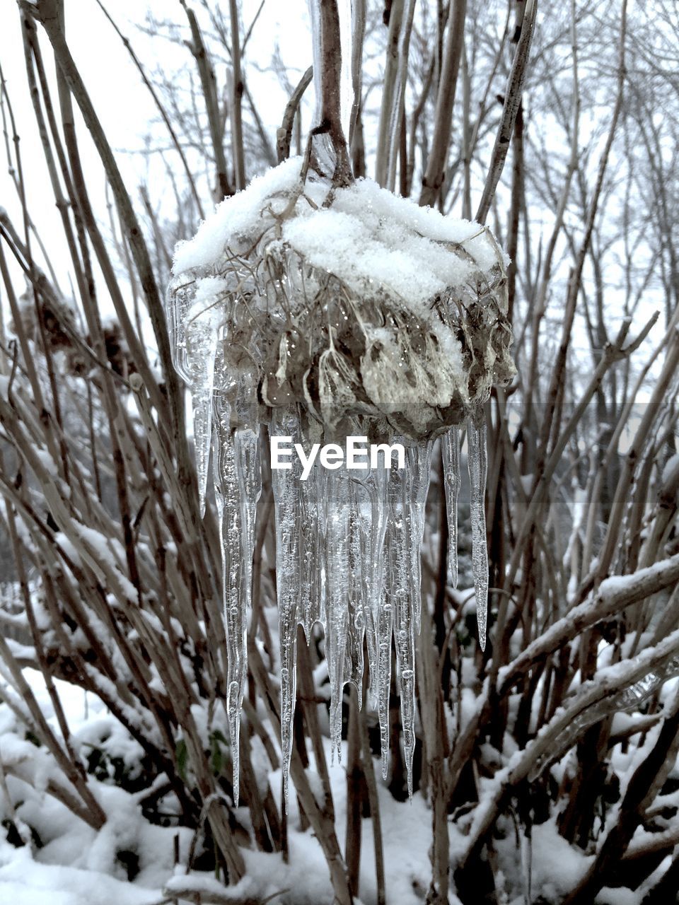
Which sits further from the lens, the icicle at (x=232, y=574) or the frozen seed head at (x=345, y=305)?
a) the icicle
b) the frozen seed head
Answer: a) the icicle
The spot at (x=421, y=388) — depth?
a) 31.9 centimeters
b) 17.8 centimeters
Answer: a) 31.9 centimeters
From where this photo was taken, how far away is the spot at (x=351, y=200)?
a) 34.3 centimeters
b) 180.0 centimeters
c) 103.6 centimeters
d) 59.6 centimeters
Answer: a) 34.3 centimeters
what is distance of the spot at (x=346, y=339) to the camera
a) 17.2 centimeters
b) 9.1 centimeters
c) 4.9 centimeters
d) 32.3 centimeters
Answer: d) 32.3 centimeters
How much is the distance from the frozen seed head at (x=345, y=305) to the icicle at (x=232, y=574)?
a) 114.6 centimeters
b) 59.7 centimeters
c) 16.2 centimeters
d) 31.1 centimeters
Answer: c) 16.2 centimeters
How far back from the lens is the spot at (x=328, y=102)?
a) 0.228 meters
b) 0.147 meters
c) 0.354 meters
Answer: c) 0.354 meters
